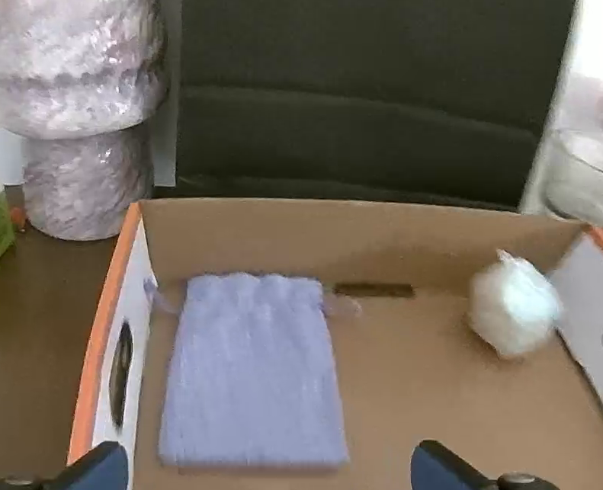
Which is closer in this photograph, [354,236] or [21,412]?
[21,412]

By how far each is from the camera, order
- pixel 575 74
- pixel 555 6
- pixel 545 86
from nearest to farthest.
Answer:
1. pixel 555 6
2. pixel 545 86
3. pixel 575 74

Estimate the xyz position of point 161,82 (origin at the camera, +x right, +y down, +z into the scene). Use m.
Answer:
(-0.098, -0.117, 0.385)

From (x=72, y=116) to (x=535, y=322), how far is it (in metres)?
0.32

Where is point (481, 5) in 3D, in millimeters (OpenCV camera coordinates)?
(114, -153, 326)

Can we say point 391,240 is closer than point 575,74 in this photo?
Yes

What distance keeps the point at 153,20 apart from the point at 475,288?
27.9 cm

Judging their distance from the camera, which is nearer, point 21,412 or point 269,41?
point 21,412

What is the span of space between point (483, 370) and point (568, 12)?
242mm

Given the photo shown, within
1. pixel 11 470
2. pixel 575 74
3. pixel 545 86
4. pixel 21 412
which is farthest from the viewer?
pixel 575 74

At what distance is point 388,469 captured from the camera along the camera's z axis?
28.2cm

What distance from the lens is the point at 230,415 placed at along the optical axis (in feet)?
0.96

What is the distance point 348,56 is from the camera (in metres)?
0.35

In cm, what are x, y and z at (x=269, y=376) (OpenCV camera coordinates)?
(-1.8, 7.4, 31.5)

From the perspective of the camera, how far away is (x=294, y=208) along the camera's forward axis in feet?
1.17

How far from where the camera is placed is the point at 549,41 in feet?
1.09

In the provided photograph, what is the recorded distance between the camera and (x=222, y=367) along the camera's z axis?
317mm

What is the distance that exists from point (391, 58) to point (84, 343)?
264 millimetres

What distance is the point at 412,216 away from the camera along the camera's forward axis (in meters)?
0.37

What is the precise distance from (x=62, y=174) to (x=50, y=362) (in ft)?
0.47

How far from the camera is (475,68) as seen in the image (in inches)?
13.78

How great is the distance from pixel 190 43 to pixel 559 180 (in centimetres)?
29.8

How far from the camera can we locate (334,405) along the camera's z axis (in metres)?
0.31
